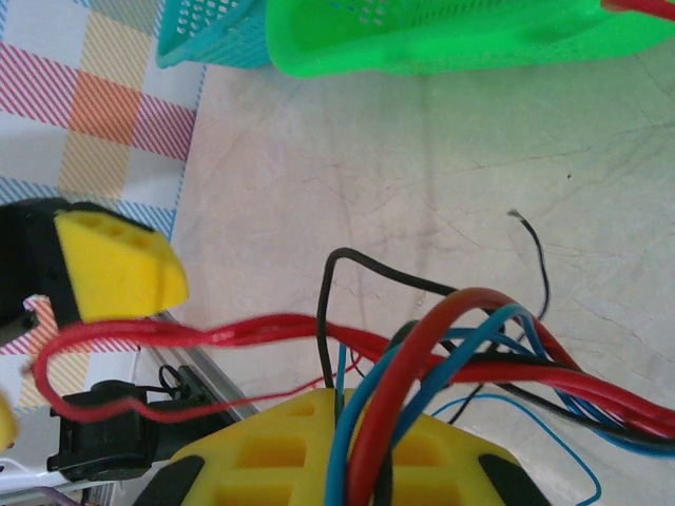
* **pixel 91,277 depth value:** 17.8 cm
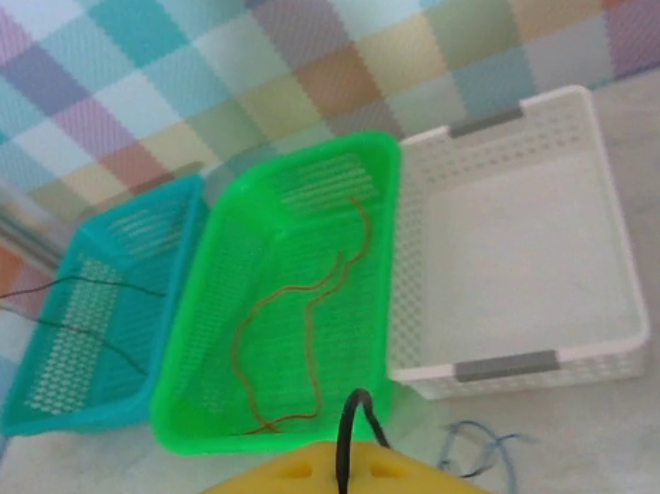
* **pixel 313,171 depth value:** 70.7 cm
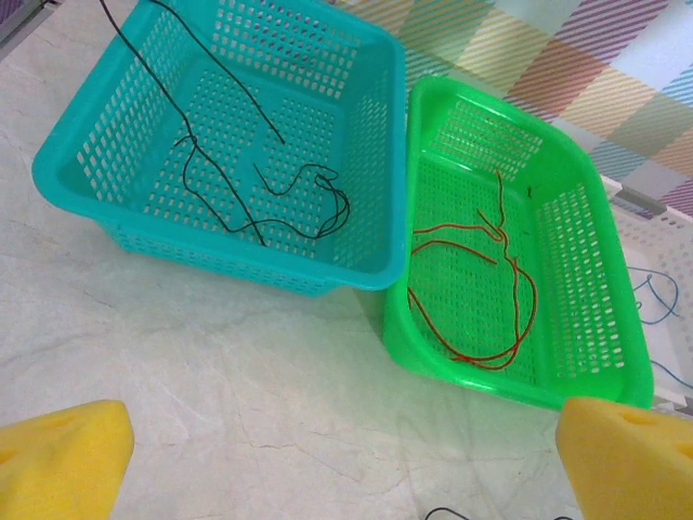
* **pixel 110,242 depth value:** 36.7 cm
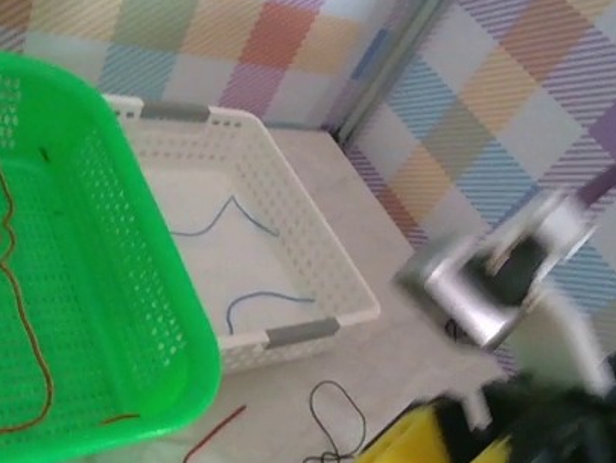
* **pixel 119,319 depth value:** 48.6 cm
